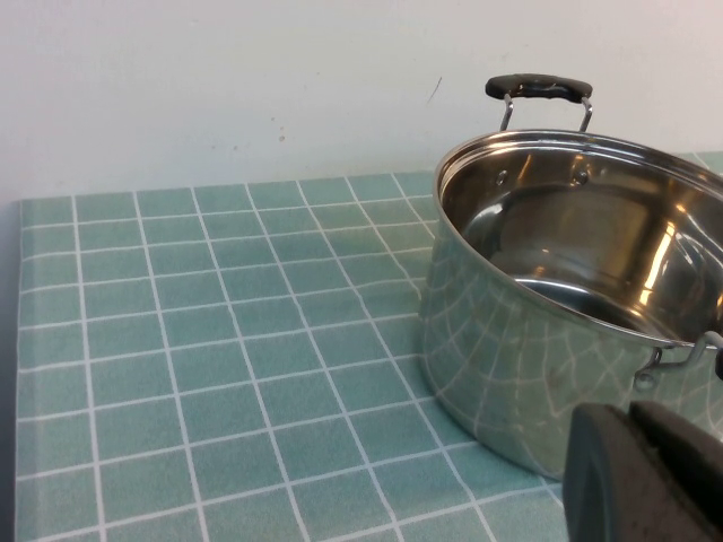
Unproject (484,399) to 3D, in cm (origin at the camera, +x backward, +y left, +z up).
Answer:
(-40.2, -7.4, -7.0)

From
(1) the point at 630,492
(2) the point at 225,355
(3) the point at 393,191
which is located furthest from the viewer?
(3) the point at 393,191

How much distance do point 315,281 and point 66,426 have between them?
0.21 meters

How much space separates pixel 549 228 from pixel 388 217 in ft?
0.53

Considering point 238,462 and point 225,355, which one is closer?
point 238,462

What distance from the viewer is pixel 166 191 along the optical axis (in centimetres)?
61.6

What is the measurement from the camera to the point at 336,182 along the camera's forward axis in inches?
26.49

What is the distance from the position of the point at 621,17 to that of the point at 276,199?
0.39 m

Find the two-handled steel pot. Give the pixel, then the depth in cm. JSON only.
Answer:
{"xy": [565, 294], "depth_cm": 54.5}

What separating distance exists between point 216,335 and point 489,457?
20.1 cm

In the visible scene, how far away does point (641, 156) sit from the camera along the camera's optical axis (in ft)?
1.63

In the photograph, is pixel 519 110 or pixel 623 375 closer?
pixel 623 375

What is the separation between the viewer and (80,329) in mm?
464

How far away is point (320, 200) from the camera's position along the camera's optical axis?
0.64m

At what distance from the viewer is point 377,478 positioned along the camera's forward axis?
399 millimetres

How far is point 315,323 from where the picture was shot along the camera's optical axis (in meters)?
0.50

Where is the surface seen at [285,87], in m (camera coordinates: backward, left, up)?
(-0.599, 0.063, 0.169)

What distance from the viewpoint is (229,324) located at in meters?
0.49
